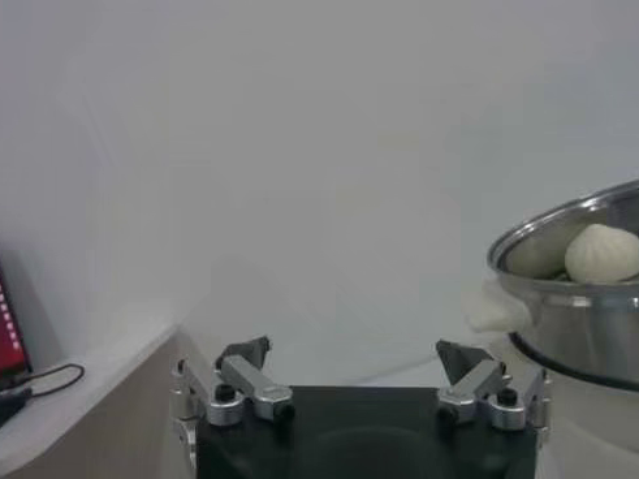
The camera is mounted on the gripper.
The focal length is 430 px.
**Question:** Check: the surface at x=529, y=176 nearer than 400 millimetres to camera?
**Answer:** No

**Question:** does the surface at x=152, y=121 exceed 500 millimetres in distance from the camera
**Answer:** Yes

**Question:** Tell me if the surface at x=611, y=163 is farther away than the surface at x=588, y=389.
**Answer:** Yes

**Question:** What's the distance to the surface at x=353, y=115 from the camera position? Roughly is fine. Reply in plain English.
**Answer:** It's roughly 675 millimetres from the lens.

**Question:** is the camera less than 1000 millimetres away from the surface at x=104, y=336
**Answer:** Yes

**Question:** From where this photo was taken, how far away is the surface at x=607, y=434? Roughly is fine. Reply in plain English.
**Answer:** Its depth is about 291 millimetres.

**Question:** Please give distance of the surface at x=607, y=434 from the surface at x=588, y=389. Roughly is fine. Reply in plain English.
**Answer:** Straight line: 40 millimetres.

